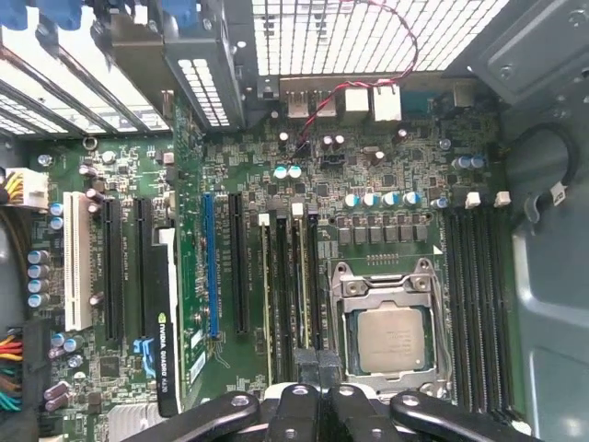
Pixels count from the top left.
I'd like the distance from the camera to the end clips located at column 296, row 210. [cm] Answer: 22.6 centimetres
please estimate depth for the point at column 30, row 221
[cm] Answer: 23.4 centimetres
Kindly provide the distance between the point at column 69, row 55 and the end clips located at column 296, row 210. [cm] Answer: 13.6 centimetres
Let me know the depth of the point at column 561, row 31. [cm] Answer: 15.4 centimetres
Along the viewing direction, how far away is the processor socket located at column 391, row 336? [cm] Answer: 23.6 centimetres
